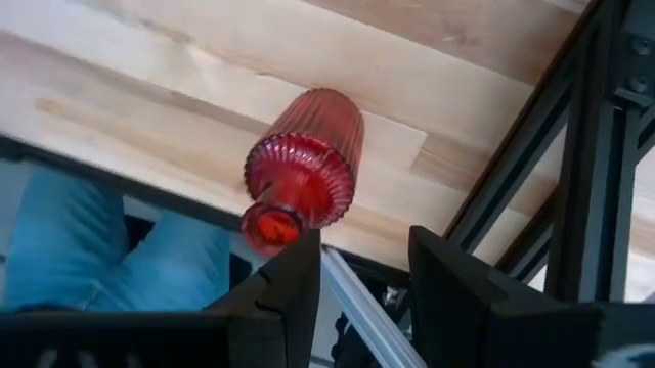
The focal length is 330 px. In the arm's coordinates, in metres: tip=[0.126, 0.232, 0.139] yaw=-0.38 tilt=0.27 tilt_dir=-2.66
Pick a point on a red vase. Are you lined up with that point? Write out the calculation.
Red vase: pixel (303, 158)
Going straight down, the gripper lands at: (387, 98)
Gap right in the picture ≈ -0.036 m
Gap up in the picture ≈ -0.002 m
Picture right, in the arm's axes = (cos(yaw), sin(yaw)) = (cos(-0.38), sin(-0.38)) = (0.929, -0.371)
Picture up, in the arm's axes = (-sin(yaw), cos(yaw)) = (0.371, 0.929)
Move = gap right × picture right + gap up × picture up = -0.036 × (0.929, -0.371) + (-0.002) × (0.371, 0.929) = (-0.034, 0.011) m
New position = tip + move = (0.126, 0.232) + (-0.034, 0.011) = (0.092, 0.243) m
Length of the move = √((-0.034)² + 0.011²) = 0.036 m
Lined up (within 0.02 m)? 0.036 ≥ 0.02, so no
